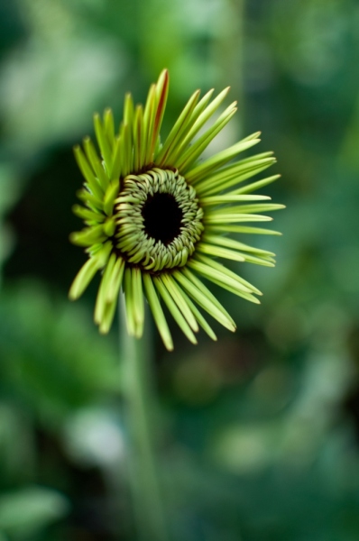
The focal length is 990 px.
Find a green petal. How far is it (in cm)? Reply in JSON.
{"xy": [157, 312], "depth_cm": 21.3}
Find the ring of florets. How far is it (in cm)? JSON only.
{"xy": [157, 220], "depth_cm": 24.0}
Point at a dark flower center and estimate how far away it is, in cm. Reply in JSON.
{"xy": [162, 217], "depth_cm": 24.1}
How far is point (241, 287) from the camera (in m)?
0.214
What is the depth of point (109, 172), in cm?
21.8
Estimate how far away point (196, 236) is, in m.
0.241
